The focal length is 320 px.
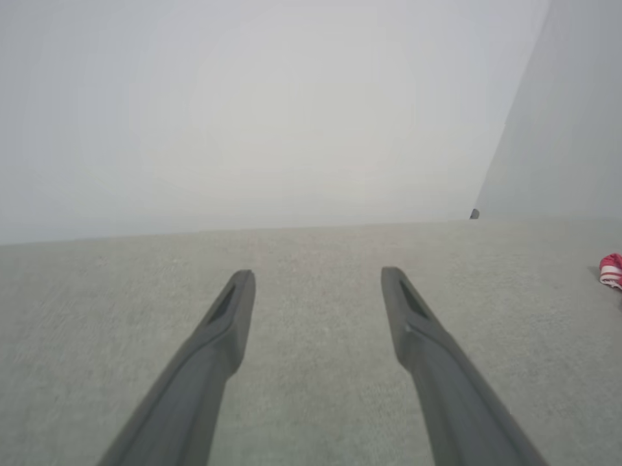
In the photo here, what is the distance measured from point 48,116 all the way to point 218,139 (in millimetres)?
222

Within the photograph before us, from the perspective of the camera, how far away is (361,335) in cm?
22.9

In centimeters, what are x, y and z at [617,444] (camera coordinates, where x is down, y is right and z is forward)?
(12.6, 18.1, 17.3)

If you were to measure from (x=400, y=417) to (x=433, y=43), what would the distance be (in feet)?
1.774

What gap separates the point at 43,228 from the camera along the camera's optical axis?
483mm

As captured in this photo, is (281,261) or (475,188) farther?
(475,188)

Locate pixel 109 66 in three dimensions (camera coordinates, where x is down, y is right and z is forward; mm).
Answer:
(-220, -265, 407)

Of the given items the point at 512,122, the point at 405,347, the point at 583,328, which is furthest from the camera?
the point at 512,122

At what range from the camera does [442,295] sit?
271 mm

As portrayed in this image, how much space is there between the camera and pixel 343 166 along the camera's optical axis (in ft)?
1.864

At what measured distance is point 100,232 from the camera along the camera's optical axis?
1.673 feet

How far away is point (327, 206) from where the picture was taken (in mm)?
601

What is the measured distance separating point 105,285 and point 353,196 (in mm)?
438

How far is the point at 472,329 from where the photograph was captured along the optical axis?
239 mm

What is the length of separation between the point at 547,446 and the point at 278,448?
0.151m

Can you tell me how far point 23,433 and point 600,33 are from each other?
86.0 centimetres

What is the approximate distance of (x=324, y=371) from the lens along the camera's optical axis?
0.202m

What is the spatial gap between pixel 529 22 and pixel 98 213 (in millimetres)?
787

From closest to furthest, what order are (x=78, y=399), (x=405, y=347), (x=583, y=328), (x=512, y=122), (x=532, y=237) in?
(x=405, y=347) < (x=78, y=399) < (x=583, y=328) < (x=532, y=237) < (x=512, y=122)

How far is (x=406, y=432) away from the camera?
0.174 m

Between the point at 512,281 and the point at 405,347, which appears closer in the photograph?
the point at 405,347

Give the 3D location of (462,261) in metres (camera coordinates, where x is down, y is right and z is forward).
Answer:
(0.029, 0.158, 0.324)

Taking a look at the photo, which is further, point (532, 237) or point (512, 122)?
point (512, 122)
